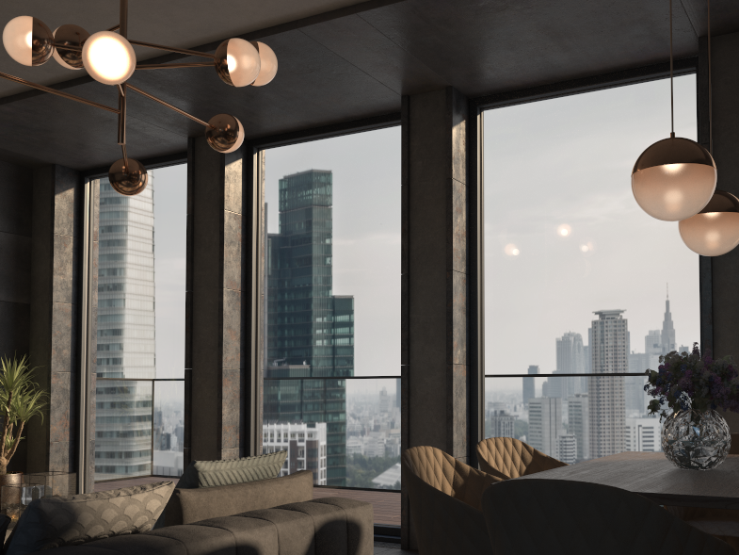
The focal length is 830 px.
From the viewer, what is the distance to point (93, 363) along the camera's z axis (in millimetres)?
7414

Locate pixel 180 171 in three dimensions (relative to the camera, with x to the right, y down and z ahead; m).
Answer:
(-1.57, -0.87, 7.11)

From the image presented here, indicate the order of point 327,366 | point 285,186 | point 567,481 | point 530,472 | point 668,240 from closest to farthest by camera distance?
point 567,481 < point 530,472 < point 668,240 < point 327,366 < point 285,186

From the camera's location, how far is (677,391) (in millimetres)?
2500

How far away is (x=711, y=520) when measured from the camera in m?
3.38

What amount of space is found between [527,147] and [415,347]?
1.50 meters

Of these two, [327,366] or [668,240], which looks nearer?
[668,240]

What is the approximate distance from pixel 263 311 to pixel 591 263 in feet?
8.53

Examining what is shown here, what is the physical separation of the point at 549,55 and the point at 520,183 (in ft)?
2.79

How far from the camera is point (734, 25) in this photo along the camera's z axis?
4.56 meters

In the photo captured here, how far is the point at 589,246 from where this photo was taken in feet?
17.0

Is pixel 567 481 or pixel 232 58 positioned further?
pixel 232 58

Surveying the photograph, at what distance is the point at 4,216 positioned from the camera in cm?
740

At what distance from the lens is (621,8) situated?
4404mm

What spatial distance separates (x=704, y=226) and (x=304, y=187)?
3920 millimetres

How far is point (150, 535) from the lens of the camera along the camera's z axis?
242cm

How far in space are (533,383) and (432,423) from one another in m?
0.70

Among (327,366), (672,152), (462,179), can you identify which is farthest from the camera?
(327,366)

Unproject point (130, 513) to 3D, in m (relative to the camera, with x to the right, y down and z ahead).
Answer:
(-0.71, 0.70, 2.46)

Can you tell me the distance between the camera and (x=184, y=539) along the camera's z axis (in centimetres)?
244

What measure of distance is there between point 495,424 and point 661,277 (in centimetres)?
141

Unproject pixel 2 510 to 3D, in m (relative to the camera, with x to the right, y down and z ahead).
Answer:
(-1.89, 1.20, 4.29)
